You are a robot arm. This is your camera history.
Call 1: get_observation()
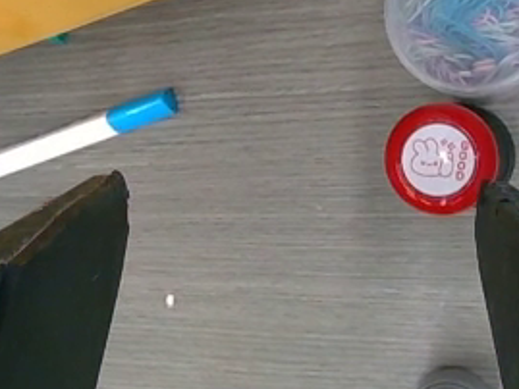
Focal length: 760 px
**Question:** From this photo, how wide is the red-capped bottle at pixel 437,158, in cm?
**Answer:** A gripper closing on the red-capped bottle at pixel 437,158 needs an opening of about 3.6 cm.

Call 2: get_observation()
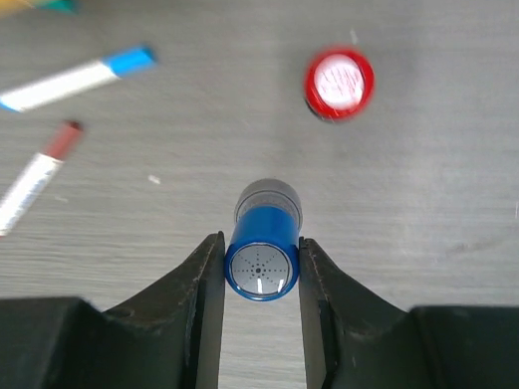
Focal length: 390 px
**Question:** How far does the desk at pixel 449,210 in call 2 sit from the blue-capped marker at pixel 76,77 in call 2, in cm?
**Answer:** As the crow flies, the blue-capped marker at pixel 76,77 in call 2 to the desk at pixel 449,210 in call 2 is 28.0 cm.

